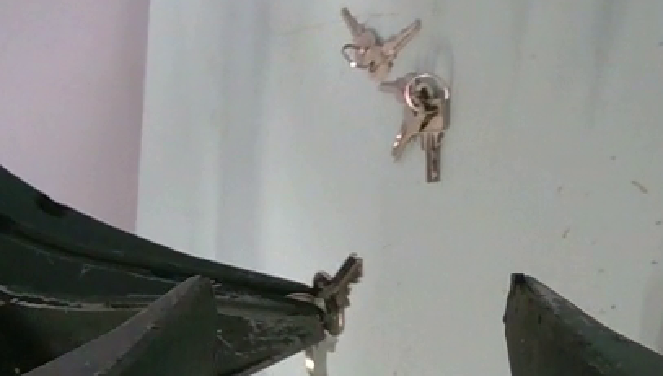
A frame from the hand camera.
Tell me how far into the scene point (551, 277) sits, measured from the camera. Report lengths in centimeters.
28.2 centimeters.
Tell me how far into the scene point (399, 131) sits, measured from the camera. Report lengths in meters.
0.358 meters.
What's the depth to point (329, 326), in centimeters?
20.3 centimeters.
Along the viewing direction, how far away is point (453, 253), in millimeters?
331 millimeters.
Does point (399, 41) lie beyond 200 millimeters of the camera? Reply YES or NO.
YES.
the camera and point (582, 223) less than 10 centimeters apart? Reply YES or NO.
NO.
